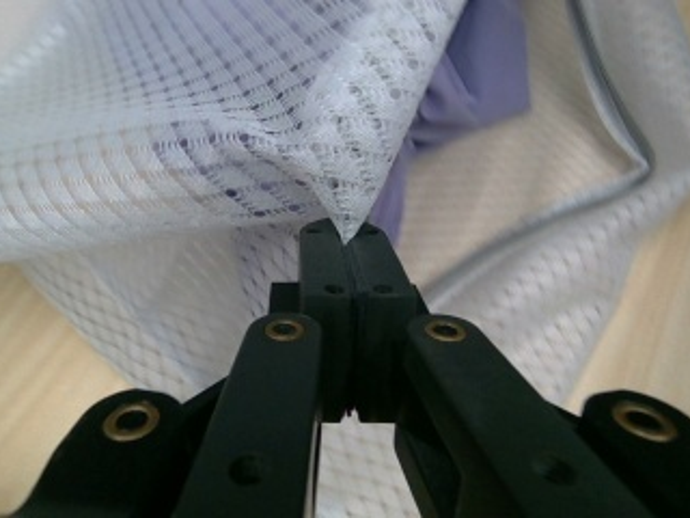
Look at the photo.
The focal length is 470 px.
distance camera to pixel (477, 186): 22 cm
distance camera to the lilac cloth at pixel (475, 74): 22 cm
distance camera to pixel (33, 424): 17 cm
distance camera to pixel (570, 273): 19 cm
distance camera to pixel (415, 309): 8 cm
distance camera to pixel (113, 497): 5 cm
